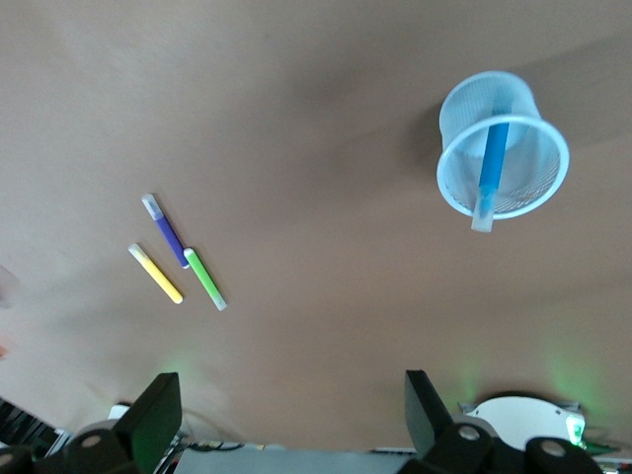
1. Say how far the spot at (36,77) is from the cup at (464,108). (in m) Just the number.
0.481
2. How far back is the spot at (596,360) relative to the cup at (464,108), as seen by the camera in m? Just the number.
0.224
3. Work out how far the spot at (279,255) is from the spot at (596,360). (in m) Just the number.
0.471
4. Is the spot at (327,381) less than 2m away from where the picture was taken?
yes
